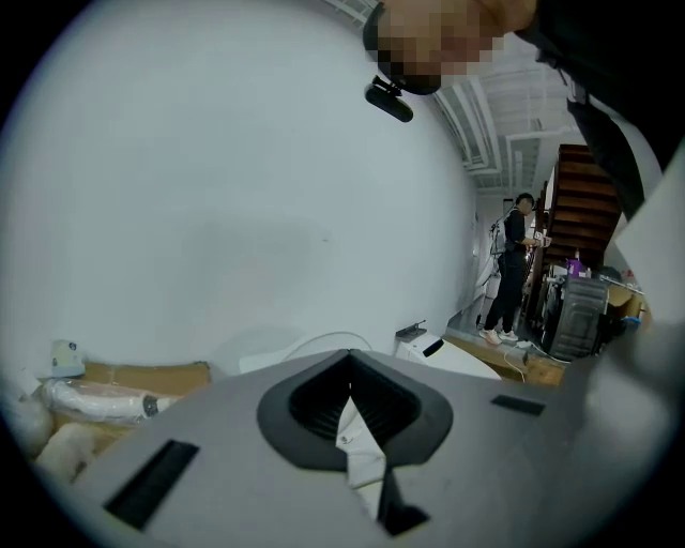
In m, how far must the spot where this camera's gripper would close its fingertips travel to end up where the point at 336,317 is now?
0.55

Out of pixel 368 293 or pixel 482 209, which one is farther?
pixel 482 209

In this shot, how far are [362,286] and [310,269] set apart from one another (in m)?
0.27

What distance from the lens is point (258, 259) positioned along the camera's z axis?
0.44m

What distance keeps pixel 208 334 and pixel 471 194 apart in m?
3.33

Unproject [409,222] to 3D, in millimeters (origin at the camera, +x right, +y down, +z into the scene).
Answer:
(386, -301, 900)

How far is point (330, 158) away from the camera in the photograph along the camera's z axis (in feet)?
1.74

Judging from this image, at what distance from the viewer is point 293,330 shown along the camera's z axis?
0.53 m

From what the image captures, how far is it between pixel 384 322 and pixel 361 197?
65.7cm

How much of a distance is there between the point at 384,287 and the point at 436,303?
0.86m

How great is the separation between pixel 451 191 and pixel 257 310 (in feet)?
6.24

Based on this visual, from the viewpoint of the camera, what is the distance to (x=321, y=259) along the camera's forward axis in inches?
22.44

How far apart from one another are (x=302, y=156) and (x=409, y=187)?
2.232 ft

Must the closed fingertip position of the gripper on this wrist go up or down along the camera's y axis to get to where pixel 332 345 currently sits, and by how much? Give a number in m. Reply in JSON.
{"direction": "down", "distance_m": 0.113}

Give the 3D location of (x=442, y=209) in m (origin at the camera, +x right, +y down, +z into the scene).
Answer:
(0.860, -0.556, 1.237)

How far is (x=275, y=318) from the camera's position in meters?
0.49

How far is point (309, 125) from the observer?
1.497 feet

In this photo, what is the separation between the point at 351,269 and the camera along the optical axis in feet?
2.18

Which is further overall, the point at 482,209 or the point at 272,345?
the point at 482,209

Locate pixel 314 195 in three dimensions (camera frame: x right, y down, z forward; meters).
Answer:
(-0.104, -0.265, 0.517)

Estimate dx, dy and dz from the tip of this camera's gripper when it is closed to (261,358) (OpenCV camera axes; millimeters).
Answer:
(-213, 159, 238)

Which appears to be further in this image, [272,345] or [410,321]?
[410,321]

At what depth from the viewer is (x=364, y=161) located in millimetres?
634

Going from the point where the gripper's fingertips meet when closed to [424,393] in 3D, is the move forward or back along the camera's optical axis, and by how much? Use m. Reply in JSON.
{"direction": "back", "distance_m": 0.053}

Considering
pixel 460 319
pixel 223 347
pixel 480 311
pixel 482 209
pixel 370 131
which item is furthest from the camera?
pixel 482 209

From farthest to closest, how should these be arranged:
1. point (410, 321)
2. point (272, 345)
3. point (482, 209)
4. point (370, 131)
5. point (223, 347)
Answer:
point (482, 209) → point (410, 321) → point (370, 131) → point (272, 345) → point (223, 347)

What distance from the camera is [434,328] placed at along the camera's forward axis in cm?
143.7
